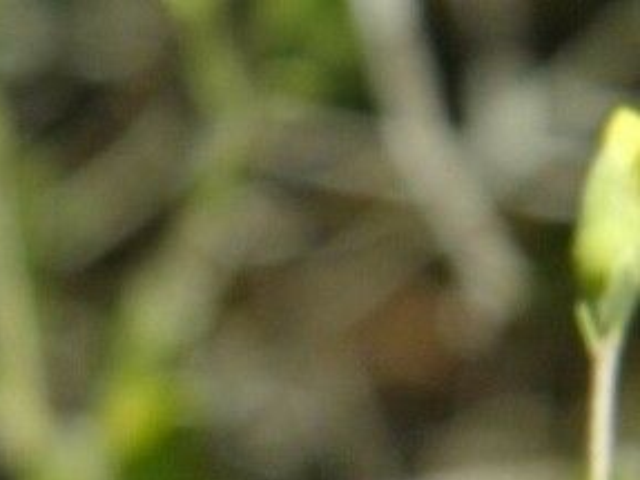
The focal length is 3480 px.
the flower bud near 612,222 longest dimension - 0.01 meters.
